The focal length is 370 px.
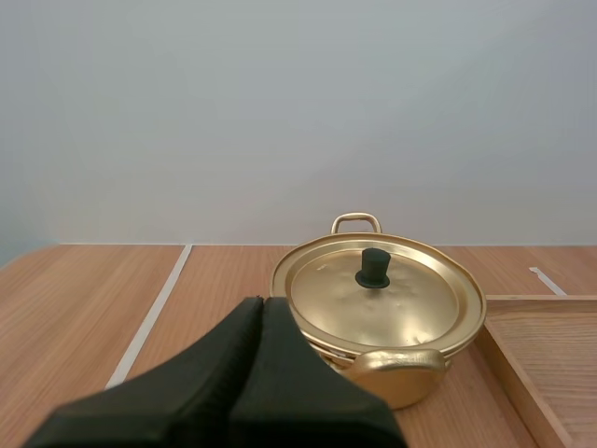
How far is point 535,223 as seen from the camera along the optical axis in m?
0.498

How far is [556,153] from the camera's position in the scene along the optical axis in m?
0.460

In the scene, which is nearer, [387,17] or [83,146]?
[387,17]

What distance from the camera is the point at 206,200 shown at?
0.488 meters

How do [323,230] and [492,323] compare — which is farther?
[323,230]

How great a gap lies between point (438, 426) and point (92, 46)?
0.505 m

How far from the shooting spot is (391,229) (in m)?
0.501

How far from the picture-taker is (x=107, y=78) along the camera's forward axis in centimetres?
42.4

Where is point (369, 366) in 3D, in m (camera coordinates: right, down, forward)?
(0.038, 0.084, 0.206)

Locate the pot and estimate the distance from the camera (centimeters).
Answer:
(401, 383), 22.4 centimeters

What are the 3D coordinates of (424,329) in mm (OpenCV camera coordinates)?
(85, 77, 251)

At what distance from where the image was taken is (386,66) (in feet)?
1.368

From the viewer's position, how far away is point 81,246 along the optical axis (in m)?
0.524

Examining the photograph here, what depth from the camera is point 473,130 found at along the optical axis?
1.469 feet

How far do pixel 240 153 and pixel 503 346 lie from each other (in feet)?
1.148

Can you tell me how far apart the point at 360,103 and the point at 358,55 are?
0.053 meters

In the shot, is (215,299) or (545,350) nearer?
(545,350)

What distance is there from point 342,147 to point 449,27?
0.176 metres
